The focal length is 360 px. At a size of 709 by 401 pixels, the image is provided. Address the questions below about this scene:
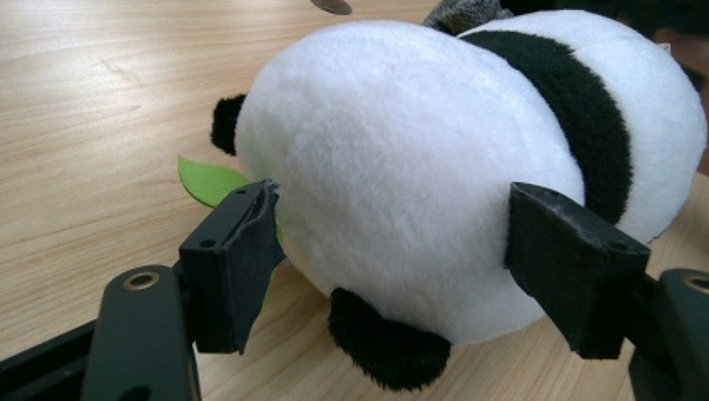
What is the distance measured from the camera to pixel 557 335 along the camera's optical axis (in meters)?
0.20

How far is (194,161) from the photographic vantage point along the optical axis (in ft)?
0.67

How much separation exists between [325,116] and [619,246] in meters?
0.08

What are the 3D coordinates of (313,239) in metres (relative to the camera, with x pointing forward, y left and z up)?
(0.121, 0.014, -0.013)

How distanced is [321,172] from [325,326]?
86mm

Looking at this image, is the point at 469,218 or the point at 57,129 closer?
the point at 469,218

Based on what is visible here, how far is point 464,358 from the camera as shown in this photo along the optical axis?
177 mm

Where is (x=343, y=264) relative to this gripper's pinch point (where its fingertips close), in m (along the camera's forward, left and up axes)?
(0.006, 0.013, -0.019)

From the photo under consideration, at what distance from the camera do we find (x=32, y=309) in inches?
5.37

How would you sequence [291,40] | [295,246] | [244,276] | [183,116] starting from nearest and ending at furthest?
1. [244,276]
2. [295,246]
3. [183,116]
4. [291,40]

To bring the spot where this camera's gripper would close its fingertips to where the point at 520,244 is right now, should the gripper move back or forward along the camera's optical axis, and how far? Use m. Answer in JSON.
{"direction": "back", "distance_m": 0.025}

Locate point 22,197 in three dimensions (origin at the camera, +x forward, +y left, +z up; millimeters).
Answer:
(162, 150, 1)

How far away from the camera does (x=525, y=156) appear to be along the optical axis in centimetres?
10.5

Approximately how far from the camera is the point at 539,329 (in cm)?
20.1

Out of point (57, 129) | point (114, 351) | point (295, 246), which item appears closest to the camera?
point (114, 351)

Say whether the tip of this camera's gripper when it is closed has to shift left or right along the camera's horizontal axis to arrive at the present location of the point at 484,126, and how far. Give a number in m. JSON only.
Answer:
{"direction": "right", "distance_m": 0.030}

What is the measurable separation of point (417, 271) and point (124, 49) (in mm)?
259

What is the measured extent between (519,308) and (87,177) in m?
0.20

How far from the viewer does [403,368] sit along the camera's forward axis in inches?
4.44

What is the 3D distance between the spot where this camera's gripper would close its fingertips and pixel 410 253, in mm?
16

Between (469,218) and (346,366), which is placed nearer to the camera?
(469,218)

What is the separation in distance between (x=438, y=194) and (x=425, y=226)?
10 millimetres

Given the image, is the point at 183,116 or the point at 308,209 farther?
the point at 183,116

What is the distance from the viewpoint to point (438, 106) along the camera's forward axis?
0.365 ft

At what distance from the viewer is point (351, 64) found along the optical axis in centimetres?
11.6

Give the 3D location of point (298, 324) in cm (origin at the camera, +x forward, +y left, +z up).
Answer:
(16.3, 2.5, -5.6)
